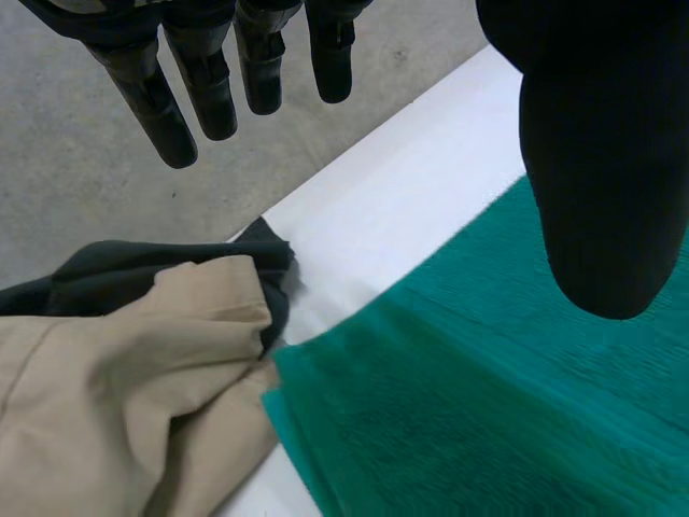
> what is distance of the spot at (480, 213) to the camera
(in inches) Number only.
12.1
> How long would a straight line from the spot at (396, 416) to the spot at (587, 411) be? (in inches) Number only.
3.3
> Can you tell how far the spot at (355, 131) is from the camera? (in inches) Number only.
27.3
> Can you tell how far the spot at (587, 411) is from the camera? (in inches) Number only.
6.6
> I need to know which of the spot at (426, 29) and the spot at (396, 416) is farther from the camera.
spot at (426, 29)
